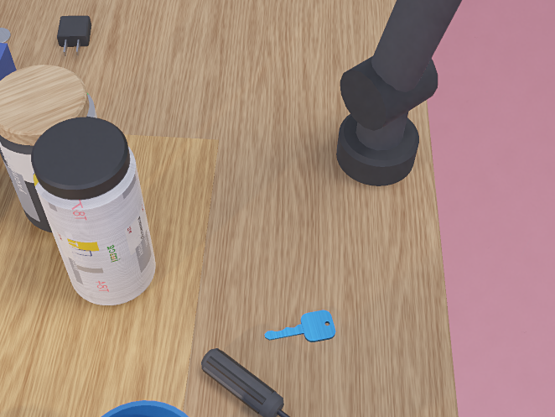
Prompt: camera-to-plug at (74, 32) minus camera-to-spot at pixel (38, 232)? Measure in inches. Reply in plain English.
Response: Around 5.1 inches, I think.

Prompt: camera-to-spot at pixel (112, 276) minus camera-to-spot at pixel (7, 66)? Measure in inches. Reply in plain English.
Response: Around -5.5 inches, I think.

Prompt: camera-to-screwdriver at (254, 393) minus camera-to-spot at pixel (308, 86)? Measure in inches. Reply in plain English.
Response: Around -8.4 inches, I think.

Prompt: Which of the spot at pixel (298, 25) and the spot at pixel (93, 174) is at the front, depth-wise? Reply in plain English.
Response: The spot at pixel (93, 174) is closer.

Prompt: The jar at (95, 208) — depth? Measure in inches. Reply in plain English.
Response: Its depth is about 20.0 inches.

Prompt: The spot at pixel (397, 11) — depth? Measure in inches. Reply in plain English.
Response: The camera is 21.7 inches from the spot at pixel (397, 11).

